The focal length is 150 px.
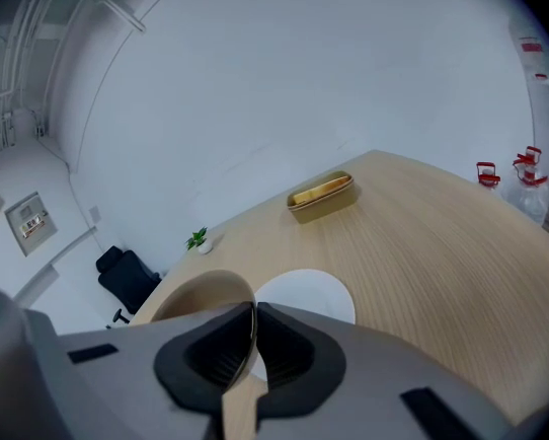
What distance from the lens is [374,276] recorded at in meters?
0.171

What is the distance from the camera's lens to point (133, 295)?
113.5 cm

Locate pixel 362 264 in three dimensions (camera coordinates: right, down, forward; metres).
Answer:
(0.123, 0.059, 0.196)

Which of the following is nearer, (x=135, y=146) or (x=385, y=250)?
(x=385, y=250)

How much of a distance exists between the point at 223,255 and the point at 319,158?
566 millimetres

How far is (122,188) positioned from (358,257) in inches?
61.23

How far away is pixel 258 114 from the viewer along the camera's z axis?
0.599m

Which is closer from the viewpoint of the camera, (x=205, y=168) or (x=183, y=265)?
(x=183, y=265)

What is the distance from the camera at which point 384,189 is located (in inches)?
12.31

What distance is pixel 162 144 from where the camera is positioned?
702mm

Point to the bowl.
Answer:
(194, 292)

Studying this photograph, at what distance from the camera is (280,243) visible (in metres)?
0.350

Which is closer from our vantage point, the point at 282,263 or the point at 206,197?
the point at 282,263

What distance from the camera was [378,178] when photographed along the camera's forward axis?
36.4 cm

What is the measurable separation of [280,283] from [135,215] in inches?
56.52

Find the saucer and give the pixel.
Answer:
(316, 292)

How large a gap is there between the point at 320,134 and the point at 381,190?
0.416m

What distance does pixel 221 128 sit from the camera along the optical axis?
2.106 feet

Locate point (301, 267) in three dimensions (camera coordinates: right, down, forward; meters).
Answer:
(0.047, 0.080, 0.253)
